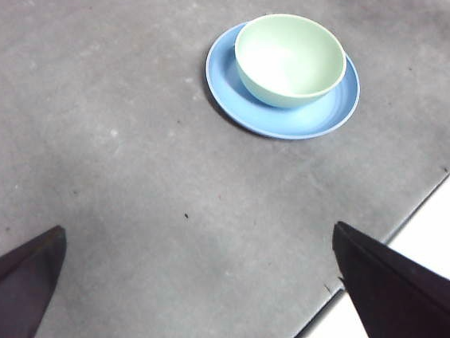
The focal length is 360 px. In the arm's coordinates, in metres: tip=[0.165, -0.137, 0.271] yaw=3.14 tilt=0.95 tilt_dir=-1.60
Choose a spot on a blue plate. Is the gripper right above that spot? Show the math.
Blue plate: at (315, 119)
Spot straight below the gripper: (194, 335)
Offset right in the picture ≈ 0.153 m
Offset up in the picture ≈ 0.244 m
Picture right, in the arm's axes = (cos(yaw), sin(yaw)) = (cos(3.14), sin(3.14)) = (-1.000, 0.002)
Picture up, in the arm's axes = (-sin(yaw), cos(yaw)) = (-0.002, -1.000)
Move = offset right * picture right + offset up * picture up = 0.153 * (-1.000, 0.002) + 0.244 * (-0.002, -1.000) = (-0.153, -0.244) m
New position = tip + move = (0.165, -0.137) + (-0.153, -0.244) = (0.012, -0.381) m
Distance to move = sqrt((-0.153)^2 + (-0.244)^2) = 0.288 m
Lined up (within 0.02 m)? 0.288 >= 0.02, so no
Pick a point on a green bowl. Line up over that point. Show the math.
Green bowl: at (291, 63)
Spot straight below the gripper: (194, 335)
Offset right in the picture ≈ 0.134 m
Offset up in the picture ≈ 0.338 m
Picture right, in the arm's axes = (cos(yaw), sin(yaw)) = (cos(3.14), sin(3.14)) = (-1.000, 0.002)
Picture up, in the arm's axes = (-sin(yaw), cos(yaw)) = (-0.002, -1.000)
Move = offset right * picture right + offset up * picture up = 0.134 * (-1.000, 0.002) + 0.338 * (-0.002, -1.000) = (-0.135, -0.338) m
New position = tip + move = (0.165, -0.137) + (-0.135, -0.338) = (0.030, -0.475) m
Distance to move = sqrt((-0.135)^2 + (-0.338)^2) = 0.364 m
Lined up before the move (within 0.02 m)? 0.364 >= 0.02, so no
